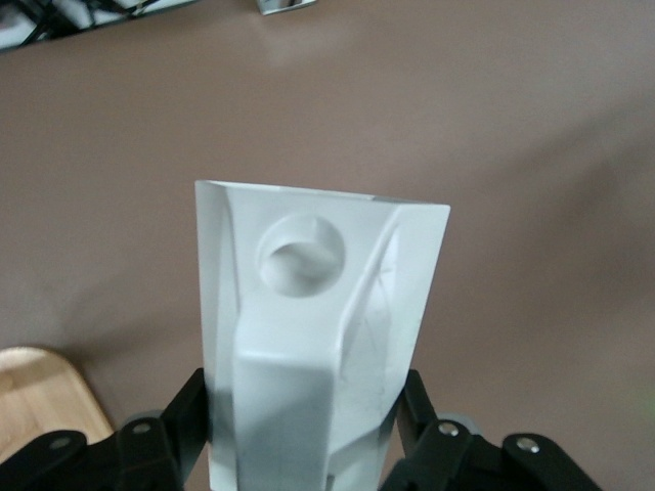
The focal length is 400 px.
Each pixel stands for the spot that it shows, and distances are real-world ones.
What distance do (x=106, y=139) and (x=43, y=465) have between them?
17.98 inches

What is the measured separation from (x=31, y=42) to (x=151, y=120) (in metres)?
0.148

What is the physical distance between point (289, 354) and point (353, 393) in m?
0.038

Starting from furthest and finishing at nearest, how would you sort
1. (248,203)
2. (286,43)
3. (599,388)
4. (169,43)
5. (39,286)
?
(599,388), (286,43), (169,43), (39,286), (248,203)

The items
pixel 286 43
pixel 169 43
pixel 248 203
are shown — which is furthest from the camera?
pixel 286 43

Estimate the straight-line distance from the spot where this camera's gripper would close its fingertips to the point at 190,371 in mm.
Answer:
364

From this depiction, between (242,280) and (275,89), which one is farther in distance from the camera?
(275,89)

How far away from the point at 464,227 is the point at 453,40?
291 millimetres

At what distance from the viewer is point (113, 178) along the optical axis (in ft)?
1.523

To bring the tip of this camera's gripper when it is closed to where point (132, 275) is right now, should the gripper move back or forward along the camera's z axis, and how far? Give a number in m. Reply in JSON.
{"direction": "forward", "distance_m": 0.302}

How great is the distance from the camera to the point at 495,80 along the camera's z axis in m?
0.628

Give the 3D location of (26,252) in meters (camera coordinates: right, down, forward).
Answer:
(-0.338, 0.002, 0.436)

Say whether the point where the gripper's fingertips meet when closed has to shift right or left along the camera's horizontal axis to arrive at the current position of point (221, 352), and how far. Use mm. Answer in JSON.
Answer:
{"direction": "left", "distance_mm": 27}

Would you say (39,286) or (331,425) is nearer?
(331,425)

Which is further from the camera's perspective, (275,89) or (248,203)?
(275,89)

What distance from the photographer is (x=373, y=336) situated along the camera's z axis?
5.40 inches

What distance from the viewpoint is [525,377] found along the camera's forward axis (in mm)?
619

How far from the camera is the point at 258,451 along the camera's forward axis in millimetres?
128

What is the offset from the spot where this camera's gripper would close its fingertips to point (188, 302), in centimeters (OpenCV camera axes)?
(-16.3, 0.2, 31.9)

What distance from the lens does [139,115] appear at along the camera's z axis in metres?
0.476

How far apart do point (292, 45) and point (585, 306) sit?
62.2 cm

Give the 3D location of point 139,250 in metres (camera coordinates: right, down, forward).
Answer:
(-0.227, 0.000, 0.469)

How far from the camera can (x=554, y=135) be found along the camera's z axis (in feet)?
2.157

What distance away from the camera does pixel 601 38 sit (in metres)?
0.698

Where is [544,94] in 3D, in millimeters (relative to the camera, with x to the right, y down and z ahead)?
(357, -259, 655)

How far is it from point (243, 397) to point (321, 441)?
29mm

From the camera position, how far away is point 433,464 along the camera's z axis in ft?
0.300
